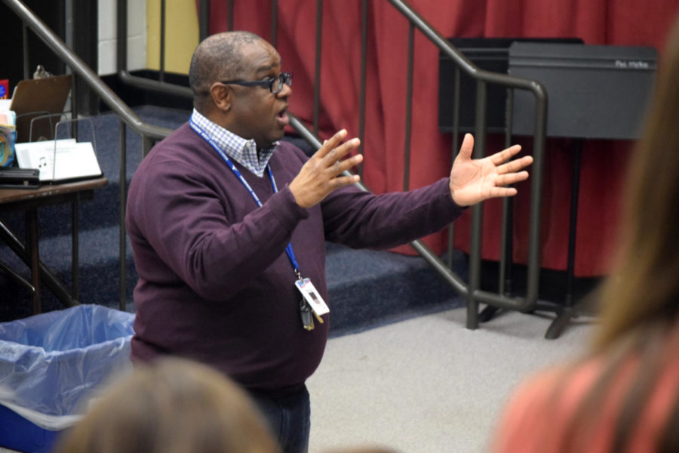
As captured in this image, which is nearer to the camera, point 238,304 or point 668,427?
point 668,427

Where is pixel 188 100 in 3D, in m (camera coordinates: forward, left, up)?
(10.66, 0.76, 0.64)

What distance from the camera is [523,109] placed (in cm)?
802

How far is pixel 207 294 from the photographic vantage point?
3.93 m

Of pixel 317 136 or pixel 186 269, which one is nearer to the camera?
pixel 186 269

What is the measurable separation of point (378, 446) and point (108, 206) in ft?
22.8

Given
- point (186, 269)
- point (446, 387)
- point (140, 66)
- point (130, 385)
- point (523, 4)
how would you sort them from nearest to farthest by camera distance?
point (130, 385) < point (186, 269) < point (446, 387) < point (523, 4) < point (140, 66)

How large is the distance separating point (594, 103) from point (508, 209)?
30.1 inches

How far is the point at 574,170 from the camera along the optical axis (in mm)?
8367

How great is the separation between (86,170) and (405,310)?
8.45 feet

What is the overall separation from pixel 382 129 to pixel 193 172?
5449 mm

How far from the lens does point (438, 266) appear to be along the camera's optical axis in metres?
8.70

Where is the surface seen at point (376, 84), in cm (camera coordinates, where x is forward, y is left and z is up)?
(947, -16, 64)

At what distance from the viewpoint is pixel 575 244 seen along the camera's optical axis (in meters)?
8.64

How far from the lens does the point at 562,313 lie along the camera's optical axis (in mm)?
8516

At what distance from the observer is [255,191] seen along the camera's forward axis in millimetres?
4359

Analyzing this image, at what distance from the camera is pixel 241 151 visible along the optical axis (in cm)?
437

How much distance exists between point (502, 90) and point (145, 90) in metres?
3.25

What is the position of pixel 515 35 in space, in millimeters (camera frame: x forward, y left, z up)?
(9047, -754, 815)

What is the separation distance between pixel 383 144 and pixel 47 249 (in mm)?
2183

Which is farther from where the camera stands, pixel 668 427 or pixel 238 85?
pixel 238 85

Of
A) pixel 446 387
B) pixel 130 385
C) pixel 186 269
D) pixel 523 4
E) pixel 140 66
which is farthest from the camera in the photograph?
pixel 140 66

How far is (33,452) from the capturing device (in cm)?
577
